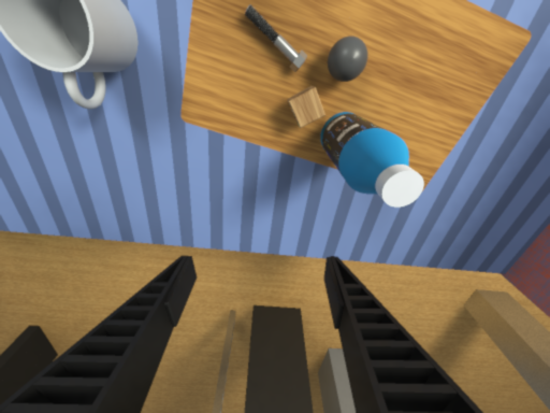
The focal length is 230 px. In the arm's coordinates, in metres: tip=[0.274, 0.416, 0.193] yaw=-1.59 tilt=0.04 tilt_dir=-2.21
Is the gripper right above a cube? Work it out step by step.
Cube: at (306, 107)
Going straight down, the gripper lands at: (267, 140)
Offset right in the picture ~ 0.048 m
Offset up in the picture ~ 0.047 m
Picture right, in the arm's axes = (cos(yaw), sin(yaw)) = (cos(-1.59), sin(-1.59)) = (-0.019, -1.000)
Picture up, in the arm's axes = (-sin(yaw), cos(yaw)) = (1.000, -0.019)
Move = offset right * picture right + offset up * picture up = 0.048 * (-0.019, -1.000) + 0.047 * (1.000, -0.019) = (0.046, -0.049) m
New position = tip + move = (0.274, 0.416) + (0.046, -0.049) = (0.320, 0.367) m
Distance to move = sqrt(0.046**2 + (-0.049)**2) = 0.067 m
Lined up (within 0.02 m)? 0.067 >= 0.02, so no
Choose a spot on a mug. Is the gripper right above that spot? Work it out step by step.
Mug: at (68, 36)
Going straight down, the gripper lands at: (267, 140)
Offset right in the picture ~ -0.219 m
Offset up in the picture ~ 0.120 m
Picture right, in the arm's axes = (cos(yaw), sin(yaw)) = (cos(-1.59), sin(-1.59)) = (-0.019, -1.000)
Picture up, in the arm's axes = (-sin(yaw), cos(yaw)) = (1.000, -0.019)
Move = offset right * picture right + offset up * picture up = -0.219 * (-0.019, -1.000) + 0.120 * (1.000, -0.019) = (0.124, 0.217) m
New position = tip + move = (0.274, 0.416) + (0.124, 0.217) = (0.398, 0.633) m
Distance to move = sqrt(0.124**2 + 0.217**2) = 0.250 m
Lined up (within 0.02 m)? 0.250 >= 0.02, so no
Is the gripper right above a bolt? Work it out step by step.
Bolt: at (276, 39)
Going straight down, the gripper lands at: (267, 140)
Offset right in the picture ~ 0.014 m
Offset up in the picture ~ 0.113 m
Picture right, in the arm's axes = (cos(yaw), sin(yaw)) = (cos(-1.59), sin(-1.59)) = (-0.019, -1.000)
Picture up, in the arm's axes = (-sin(yaw), cos(yaw)) = (1.000, -0.019)
Move = offset right * picture right + offset up * picture up = 0.014 * (-0.019, -1.000) + 0.113 * (1.000, -0.019) = (0.113, -0.016) m
New position = tip + move = (0.274, 0.416) + (0.113, -0.016) = (0.387, 0.400) m
Distance to move = sqrt(0.113**2 + (-0.016)**2) = 0.114 m
Lined up (within 0.02 m)? 0.114 >= 0.02, so no
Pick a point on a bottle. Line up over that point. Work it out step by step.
Bottle: at (371, 158)
Going straight down, the gripper lands at: (267, 140)
Offset right in the picture ~ 0.090 m
Offset up in the picture ~ 0.020 m, ignoring height (the point only appears below the landing spot because of the viewpoint)
Picture right, in the arm's axes = (cos(yaw), sin(yaw)) = (cos(-1.59), sin(-1.59)) = (-0.019, -1.000)
Picture up, in the arm's axes = (-sin(yaw), cos(yaw)) = (1.000, -0.019)
Move = offset right * picture right + offset up * picture up = 0.090 * (-0.019, -1.000) + 0.020 * (1.000, -0.019) = (0.018, -0.090) m
New position = tip + move = (0.274, 0.416) + (0.018, -0.090) = (0.292, 0.326) m
Distance to move = sqrt(0.018**2 + (-0.090)**2) = 0.092 m
Lined up to begin with (within 0.02 m)? 0.092 >= 0.02, so no
